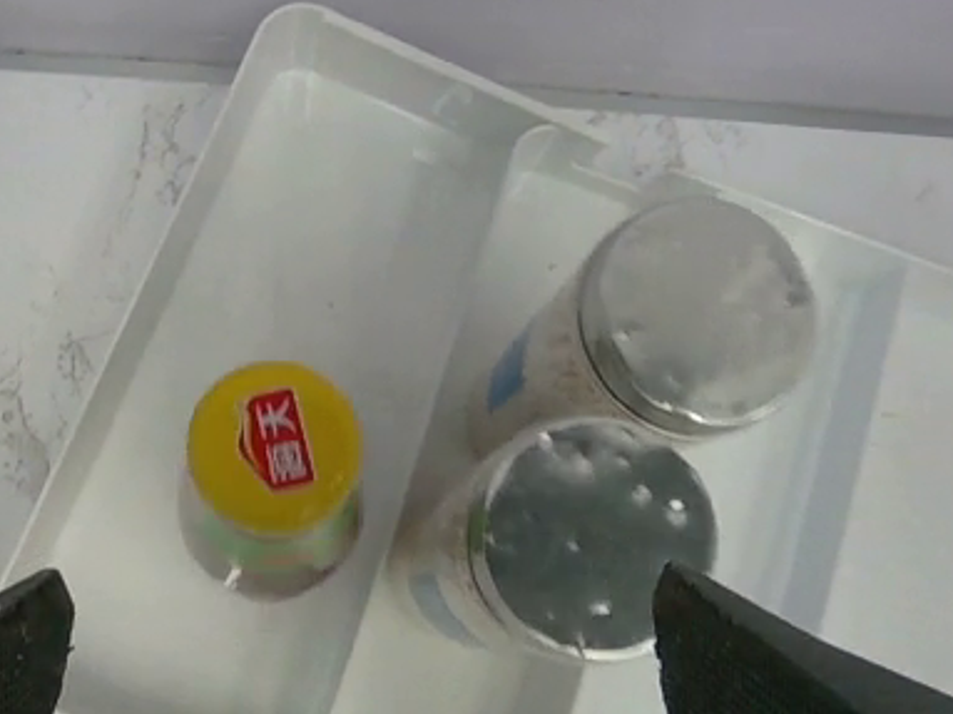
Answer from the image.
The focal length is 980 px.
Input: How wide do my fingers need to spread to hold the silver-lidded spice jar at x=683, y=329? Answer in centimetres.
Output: About 5.1 cm.
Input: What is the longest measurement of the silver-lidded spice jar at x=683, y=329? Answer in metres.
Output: About 0.078 m.
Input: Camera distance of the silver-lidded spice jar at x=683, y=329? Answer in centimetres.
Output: About 23.0 cm.
